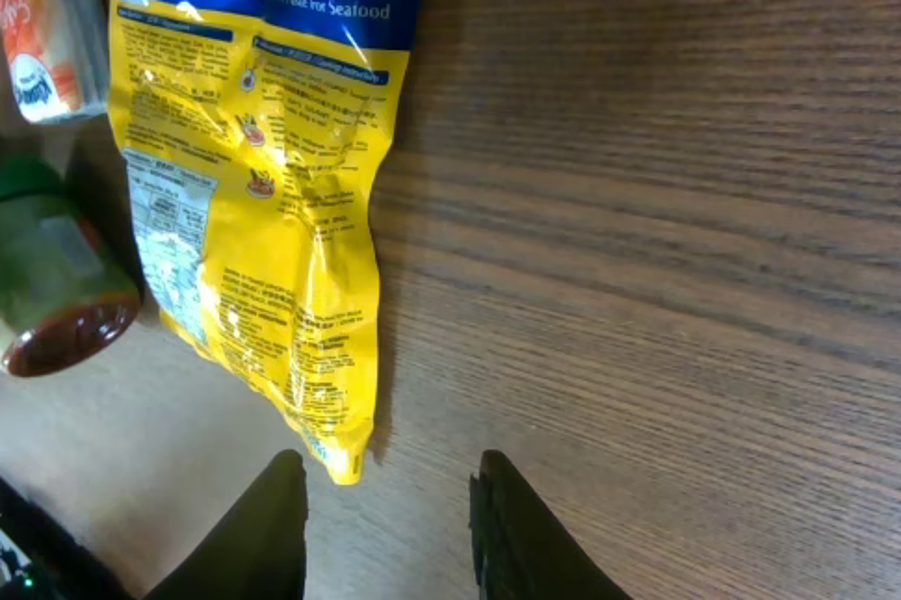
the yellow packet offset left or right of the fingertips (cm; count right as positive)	-3
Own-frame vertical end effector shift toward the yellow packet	up
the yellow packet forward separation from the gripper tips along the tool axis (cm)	11
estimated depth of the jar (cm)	26
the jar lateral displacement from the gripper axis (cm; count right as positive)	-15
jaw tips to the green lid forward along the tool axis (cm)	19
